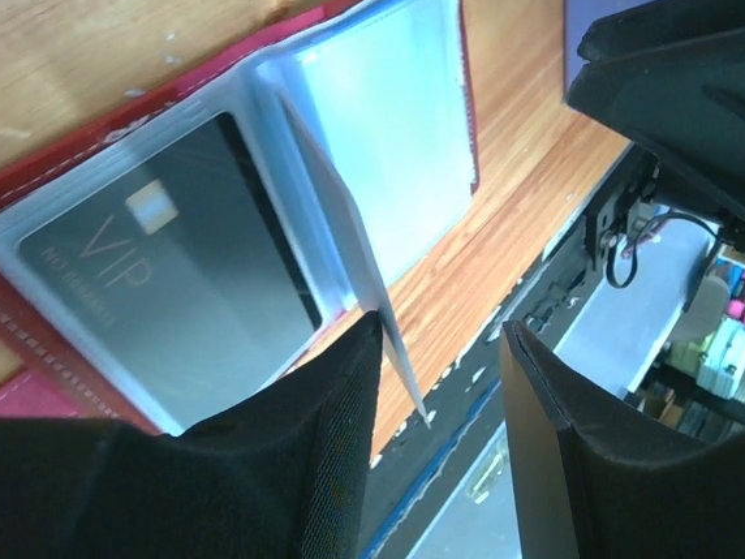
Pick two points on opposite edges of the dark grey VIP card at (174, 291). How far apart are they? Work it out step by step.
Physical size ≈ 5.2 cm
Opposite edges: (98, 339), (279, 226)
Size in pixels = √((279 - 98)² + (339 - 226)²) = 213 px
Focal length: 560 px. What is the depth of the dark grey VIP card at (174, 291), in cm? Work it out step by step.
Depth = focal length · physical size / size in pixels = 560 · 5.2 / 213 = 13.7 cm
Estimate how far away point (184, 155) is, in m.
0.13
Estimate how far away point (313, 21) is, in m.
0.15
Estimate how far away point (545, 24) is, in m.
0.24
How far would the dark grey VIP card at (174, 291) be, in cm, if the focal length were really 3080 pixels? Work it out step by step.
Depth = focal length · physical size / size in pixels = 3080 · 5.2 / 213 = 75.2 cm
